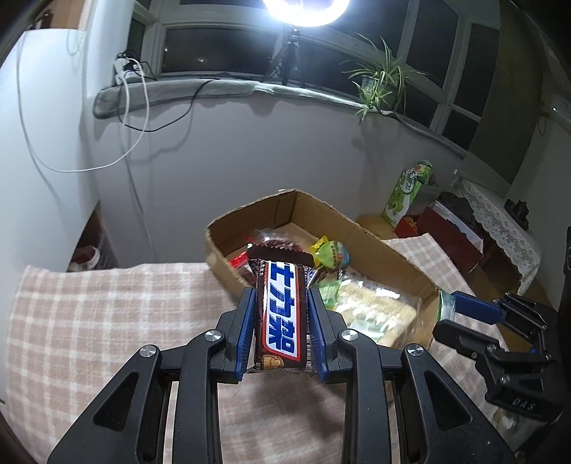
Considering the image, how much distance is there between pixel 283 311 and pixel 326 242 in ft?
0.709

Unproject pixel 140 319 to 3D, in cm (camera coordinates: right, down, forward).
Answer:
(-15.1, 8.8, 18.8)

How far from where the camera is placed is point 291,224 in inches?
13.67

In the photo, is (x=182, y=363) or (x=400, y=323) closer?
(x=182, y=363)

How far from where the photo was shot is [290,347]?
9.1 centimetres

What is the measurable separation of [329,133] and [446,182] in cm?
82.4

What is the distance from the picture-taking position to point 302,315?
10.1 centimetres

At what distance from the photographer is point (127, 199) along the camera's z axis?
0.530 meters

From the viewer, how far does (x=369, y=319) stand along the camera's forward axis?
17.3 cm

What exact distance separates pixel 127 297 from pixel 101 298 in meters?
0.039

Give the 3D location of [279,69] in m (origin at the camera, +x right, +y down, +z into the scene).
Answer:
(-0.006, -0.533, 0.551)

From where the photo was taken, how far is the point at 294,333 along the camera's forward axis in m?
0.095

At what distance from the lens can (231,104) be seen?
46.3 cm

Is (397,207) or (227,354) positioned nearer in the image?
(227,354)

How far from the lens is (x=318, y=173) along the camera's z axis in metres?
0.680

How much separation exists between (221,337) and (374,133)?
0.750 metres

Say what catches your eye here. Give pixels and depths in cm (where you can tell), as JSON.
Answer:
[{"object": "pink checked cloth", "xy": [89, 321]}, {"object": "brown chocolate bar", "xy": [281, 314], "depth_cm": 10.0}, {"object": "ring light tripod", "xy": [289, 61]}, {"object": "green packet", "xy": [445, 305]}, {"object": "cardboard box", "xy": [257, 211], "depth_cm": 28.4}, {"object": "plant", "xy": [378, 82], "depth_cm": 47.2}]

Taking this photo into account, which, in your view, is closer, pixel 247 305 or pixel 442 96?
pixel 247 305
